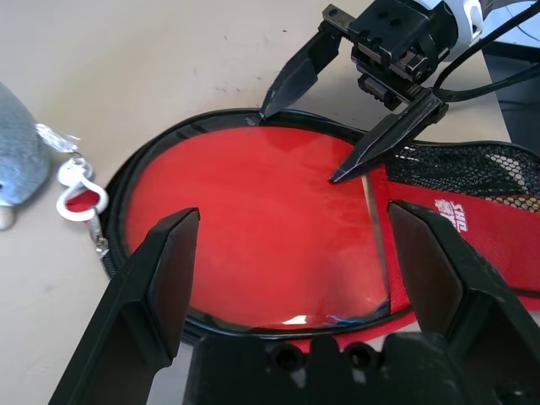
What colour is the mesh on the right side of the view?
The mesh is black.
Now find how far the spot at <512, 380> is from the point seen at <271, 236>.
143 mm.
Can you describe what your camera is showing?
A red and black case with a mesh section lies on a pale surface, with a second gripper reaching over it from the top, a grey-blue plush-like object at the left edge and dark gripper jaws in the foreground.
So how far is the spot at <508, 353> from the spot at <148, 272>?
80 mm.
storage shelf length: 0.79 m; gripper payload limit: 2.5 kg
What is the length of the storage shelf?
The storage shelf is 0.79 m long.
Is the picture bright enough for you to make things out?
Yes, the scene is lit well enough to make out the main objects clearly.
